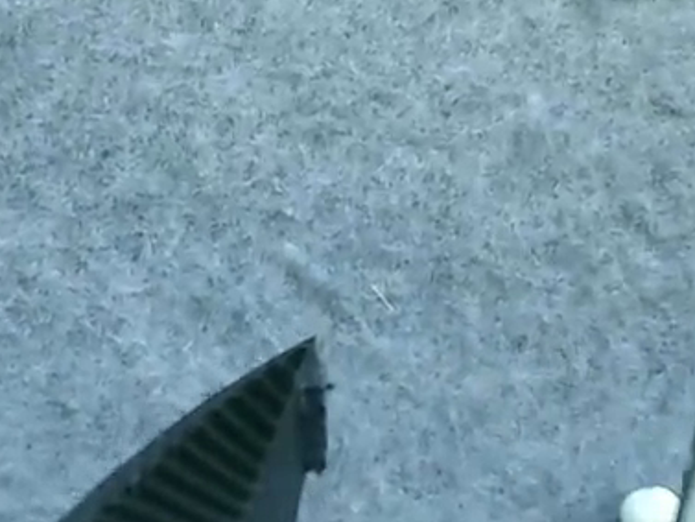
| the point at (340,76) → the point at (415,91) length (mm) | 17 |
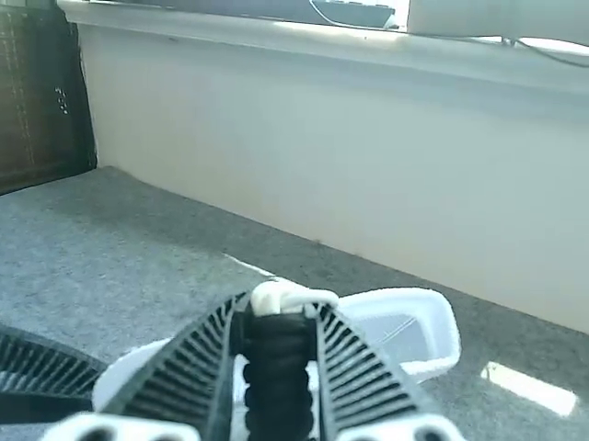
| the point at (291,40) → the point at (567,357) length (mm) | 439 |
